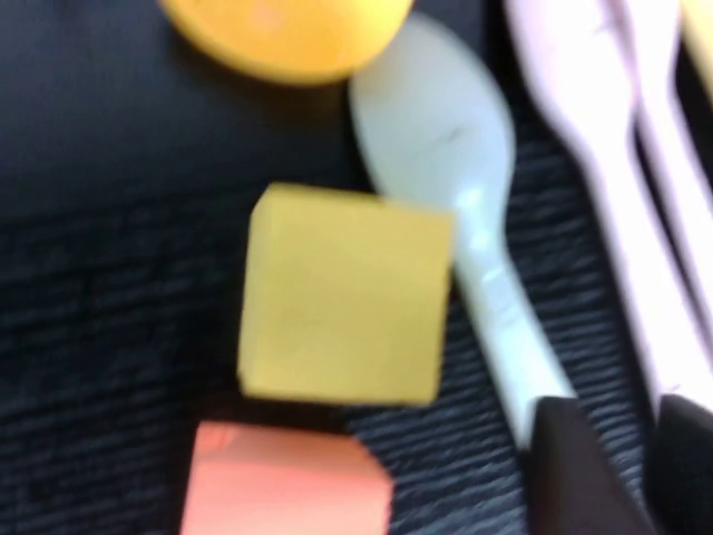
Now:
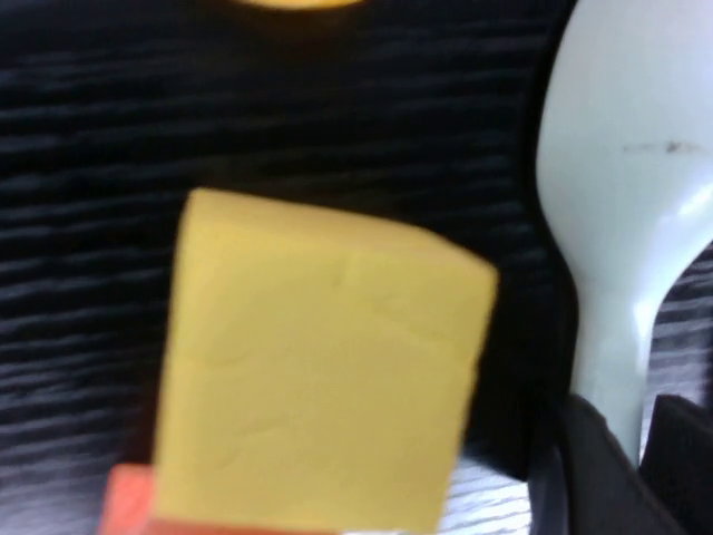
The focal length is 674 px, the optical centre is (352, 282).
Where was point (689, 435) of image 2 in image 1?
on the gripper
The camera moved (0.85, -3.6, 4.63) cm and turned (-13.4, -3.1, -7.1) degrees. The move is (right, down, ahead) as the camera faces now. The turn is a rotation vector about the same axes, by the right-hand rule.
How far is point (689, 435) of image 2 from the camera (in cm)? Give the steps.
Match in image 1: it moves with the camera, so can't triangulate
Depth ~ 9.9 cm
